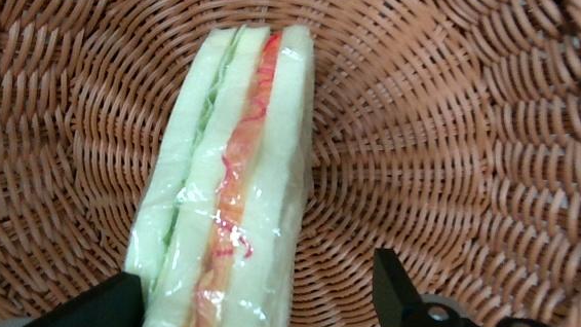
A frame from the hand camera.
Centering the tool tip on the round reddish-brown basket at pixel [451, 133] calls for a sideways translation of 0.087 meters to the right.
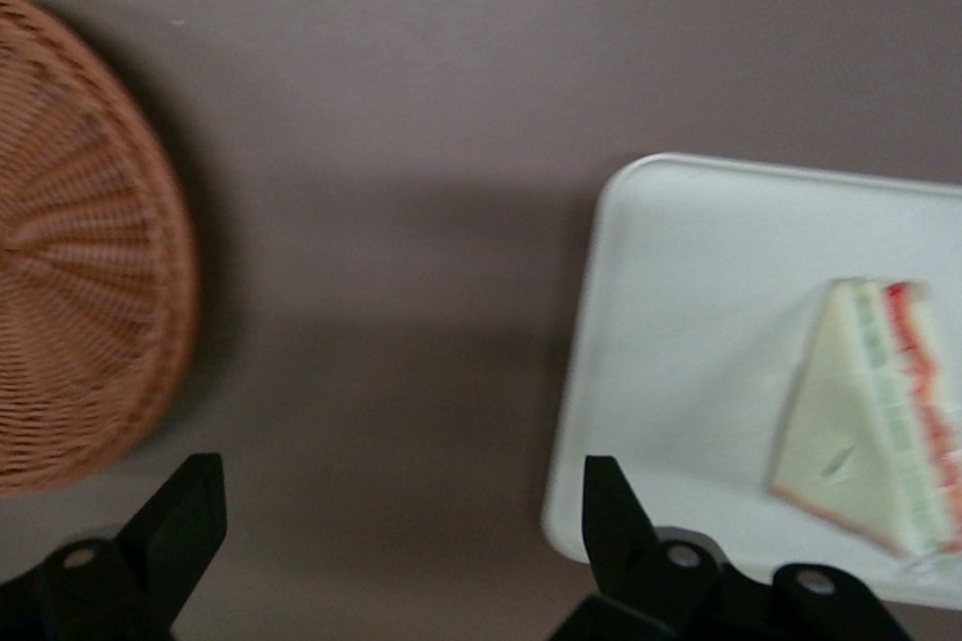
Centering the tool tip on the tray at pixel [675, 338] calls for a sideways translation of 0.143 meters to the right.
